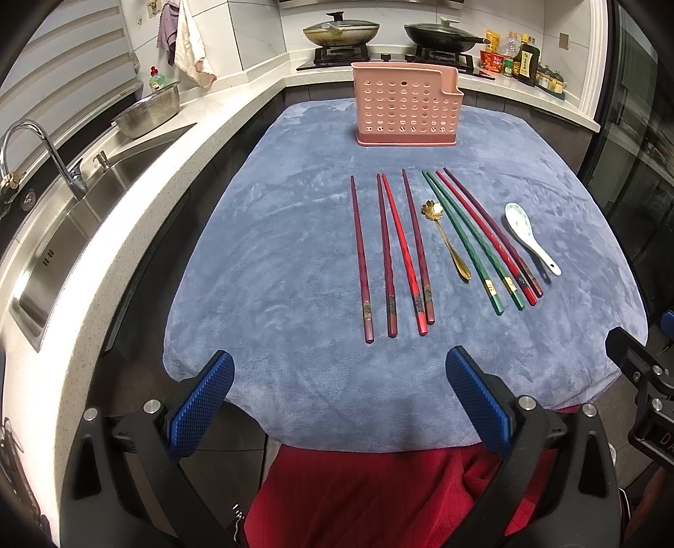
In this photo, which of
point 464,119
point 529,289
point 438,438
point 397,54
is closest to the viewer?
point 438,438

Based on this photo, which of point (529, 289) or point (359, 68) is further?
point (359, 68)

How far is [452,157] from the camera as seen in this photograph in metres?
0.38

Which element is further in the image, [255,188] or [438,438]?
[255,188]

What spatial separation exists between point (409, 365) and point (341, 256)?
0.441 ft

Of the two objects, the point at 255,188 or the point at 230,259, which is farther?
the point at 255,188

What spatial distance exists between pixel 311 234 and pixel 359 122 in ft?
0.77

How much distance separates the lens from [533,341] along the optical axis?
0.20 meters

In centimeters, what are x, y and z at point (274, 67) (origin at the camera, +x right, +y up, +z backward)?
(-28.3, 92.2, -86.0)

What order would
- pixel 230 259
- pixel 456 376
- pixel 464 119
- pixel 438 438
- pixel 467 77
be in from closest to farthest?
pixel 456 376 < pixel 438 438 < pixel 230 259 < pixel 464 119 < pixel 467 77

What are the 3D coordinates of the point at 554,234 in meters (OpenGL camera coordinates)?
(0.307, 0.056, -0.269)

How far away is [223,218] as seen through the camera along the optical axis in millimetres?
343

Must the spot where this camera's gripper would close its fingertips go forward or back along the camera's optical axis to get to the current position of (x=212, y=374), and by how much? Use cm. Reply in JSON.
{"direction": "back", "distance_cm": 4.5}

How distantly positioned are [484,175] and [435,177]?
0.09 metres

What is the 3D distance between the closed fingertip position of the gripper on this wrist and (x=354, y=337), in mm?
102

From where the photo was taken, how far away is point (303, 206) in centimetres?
33.3

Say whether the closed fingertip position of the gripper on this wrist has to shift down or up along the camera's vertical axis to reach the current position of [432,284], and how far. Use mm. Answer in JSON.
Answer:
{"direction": "up", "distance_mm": 24}

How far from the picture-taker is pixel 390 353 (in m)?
0.22

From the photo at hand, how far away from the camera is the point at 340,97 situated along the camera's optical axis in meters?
0.74

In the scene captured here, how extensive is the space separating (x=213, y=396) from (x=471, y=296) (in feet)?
0.78

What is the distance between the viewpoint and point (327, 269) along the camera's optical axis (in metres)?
0.27

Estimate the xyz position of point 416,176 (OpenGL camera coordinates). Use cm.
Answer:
(11.6, 14.4, -35.3)

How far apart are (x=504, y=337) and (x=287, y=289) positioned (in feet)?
0.73

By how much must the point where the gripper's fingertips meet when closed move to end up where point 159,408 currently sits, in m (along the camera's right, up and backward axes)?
(-0.058, -0.009, 0.069)

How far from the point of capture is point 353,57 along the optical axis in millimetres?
790

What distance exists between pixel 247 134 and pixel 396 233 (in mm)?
481

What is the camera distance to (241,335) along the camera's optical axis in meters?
0.24
